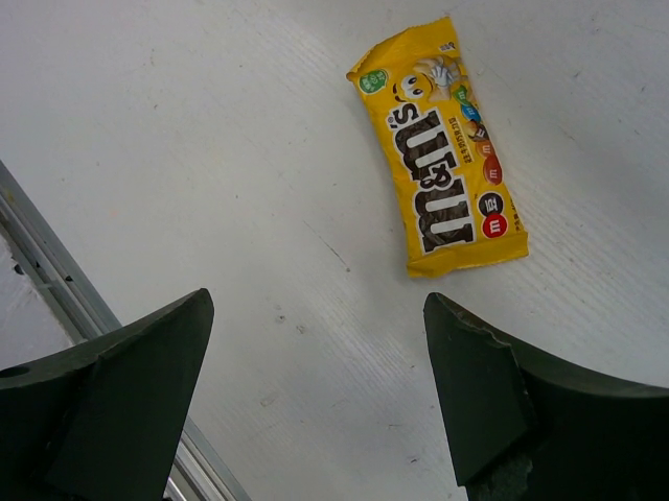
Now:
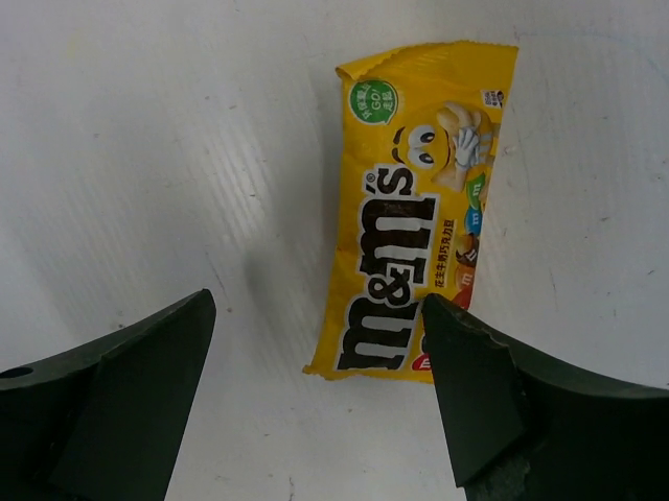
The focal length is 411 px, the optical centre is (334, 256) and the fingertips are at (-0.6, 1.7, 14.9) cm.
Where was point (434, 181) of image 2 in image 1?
[428, 100]
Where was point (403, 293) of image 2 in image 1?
[446, 177]
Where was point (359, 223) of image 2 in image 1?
[397, 151]
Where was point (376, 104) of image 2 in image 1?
[375, 80]
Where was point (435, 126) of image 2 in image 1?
[414, 73]
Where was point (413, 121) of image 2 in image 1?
[400, 77]
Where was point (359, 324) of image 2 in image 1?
[424, 210]
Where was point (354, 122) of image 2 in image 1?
[368, 96]
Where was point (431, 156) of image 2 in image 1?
[419, 88]
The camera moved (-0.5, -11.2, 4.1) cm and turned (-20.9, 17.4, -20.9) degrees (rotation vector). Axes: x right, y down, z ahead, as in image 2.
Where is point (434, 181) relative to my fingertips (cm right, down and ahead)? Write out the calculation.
In image 1: (428, 100)
Lens distortion: small
Corrected for the turn = (428, 100) rotated by (20.9, -17.4, 20.9) degrees = (398, -60)
Disparity in y = -60 - 181 = -241 px
Pixels from centre = -60 - 256 = -316 px
Depth = (focal length · move down - pixels from centre · move ahead) / disparity = (411 · (-11.2) - (-316) · 4.1) / (-241) = (-4603.2 - (-1295.6)) / (-241) = -3307.6 / (-241) = 13.7 cm
Right of the camera = (x - centre x) · depth / focal length = (434 - 334) · 13.7 / 411 = 3.3 cm
Down from the camera = (y - centre y) · depth / focal length = (181 - 256) · 13.7 / 411 = -2.5 cm
Offset = (right, down, depth) - fingertips = (3.3, -2.5, 13.7) - (-0.6, 1.7, 14.9) = (3.9, -4.2, -1.2) cm
Would the fingertips close on that exact spot? no
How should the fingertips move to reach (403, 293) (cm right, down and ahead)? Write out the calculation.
In image 1: (446, 177)
Lens distortion: small
Corrected for the turn = (446, 177) rotated by (20.9, -17.4, 20.9) degrees = (377, 42)
Disparity in y = 42 - 293 = -251 px
Pixels from centre = 42 - 256 = -214 px
Depth = (focal length · move down - pixels from centre · move ahead) / disparity = (411 · (-11.2) - (-214) · 4.1) / (-251) = (-4603.2 - (-877.4)) / (-251) = -3725.8 / (-251) = 14.8 cm
Right of the camera = (x - centre x) · depth / focal length = (403 - 334) · 14.8 / 411 = 2.5 cm
Down from the camera = (y - centre y) · depth / focal length = (293 - 256) · 14.8 / 411 = 1.3 cm
Offset = (right, down, depth) - fingertips = (2.5, 1.3, 14.8) - (-0.6, 1.7, 14.9) = (3.1, -0.4, -0.1) cm
Would the fingertips close on that exact spot? maybe
